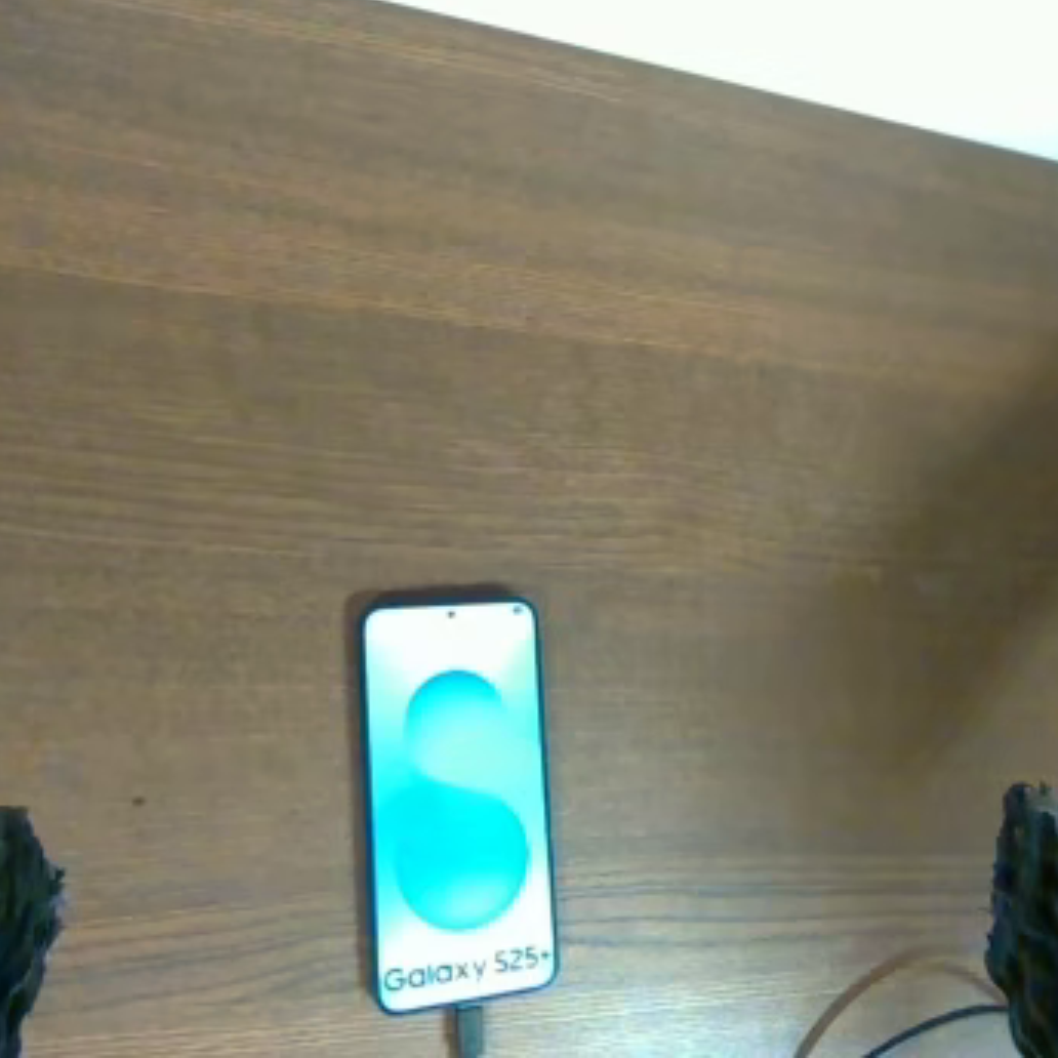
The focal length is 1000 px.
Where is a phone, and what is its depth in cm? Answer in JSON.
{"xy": [453, 693], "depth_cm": 40.9}
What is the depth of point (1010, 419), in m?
0.546
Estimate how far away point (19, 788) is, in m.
0.359
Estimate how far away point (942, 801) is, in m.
0.494
